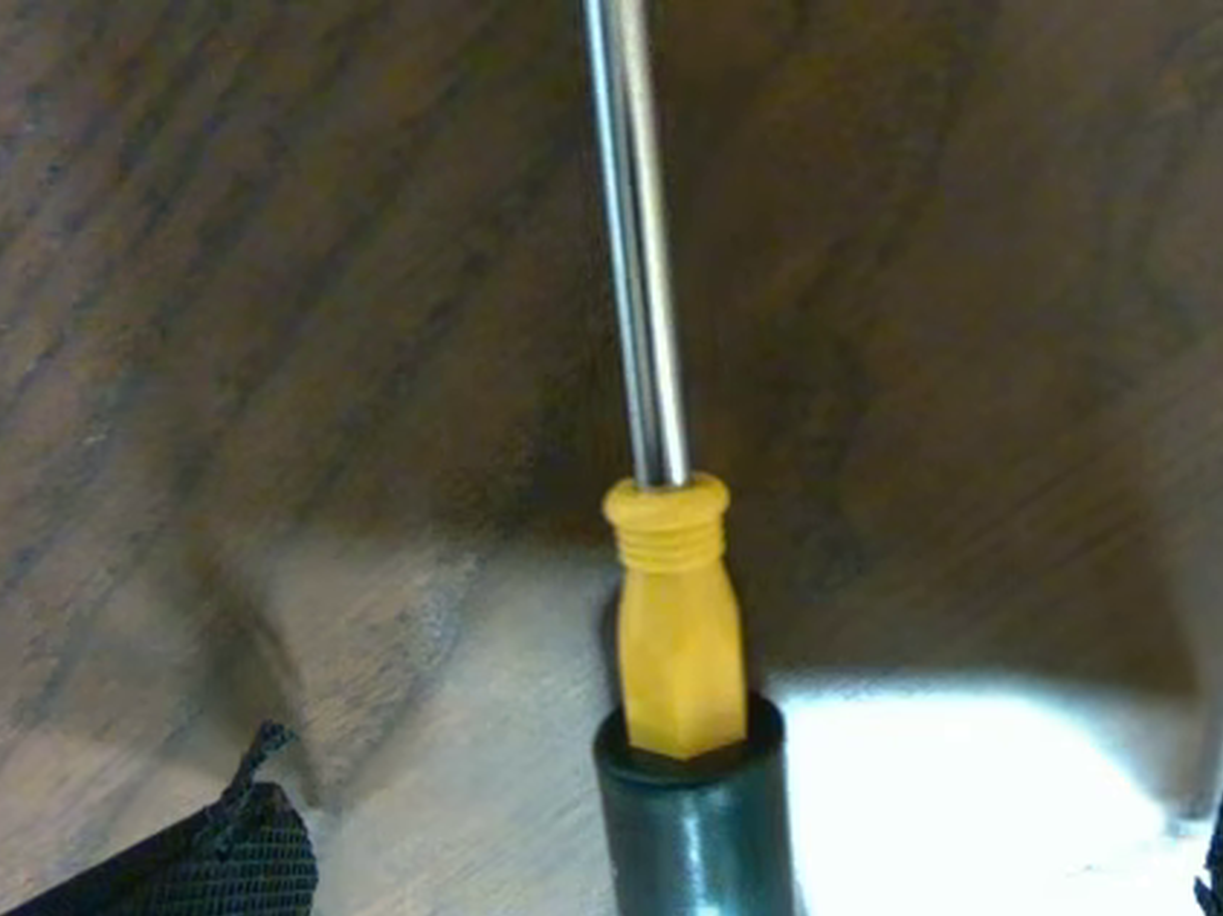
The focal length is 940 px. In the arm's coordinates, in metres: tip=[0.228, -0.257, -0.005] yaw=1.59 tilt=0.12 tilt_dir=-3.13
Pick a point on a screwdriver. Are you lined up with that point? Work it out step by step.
Screwdriver: at (676, 627)
Where the gripper would land: (748, 863)
Gap right in the image ≈ -0.006 m
Gap up in the image ≈ 0.028 m
Image right, in the arm's axes = (cos(yaw), sin(yaw)) = (cos(1.59), sin(1.59)) = (-0.019, 1.000)
Image up, in the arm's axes = (-sin(yaw), cos(yaw)) = (-1.000, -0.019)
Move = gap right · image right + gap up · image up = -0.006 · (-0.019, 1.000) + 0.028 · (-1.000, -0.019) = (-0.028, -0.007) m
Target = tip + move = (0.228, -0.257) + (-0.028, -0.007) = (0.200, -0.264) m
Length of the move = √((-0.028)² + (-0.007)²) = 0.029 m
Lined up (within 0.02 m)? 0.029 ≥ 0.02, so no
